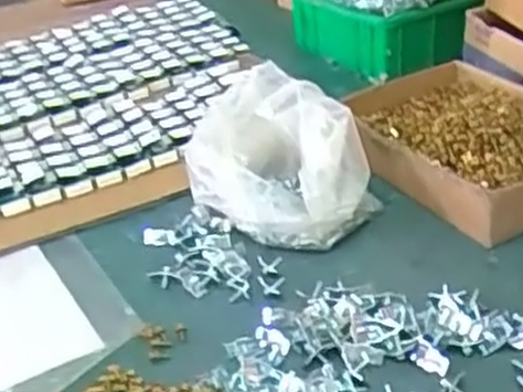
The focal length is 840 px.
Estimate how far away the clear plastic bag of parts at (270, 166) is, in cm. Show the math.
Opposite edges: (206, 108), (373, 216)
Actual size ~ 16.4 cm
Apparent size = sqrt((373 - 206)**2 + (216 - 108)**2) = 199 px
Depth = focal length * actual size / apparent size = 840 * 16.4 / 199 = 69.2 cm
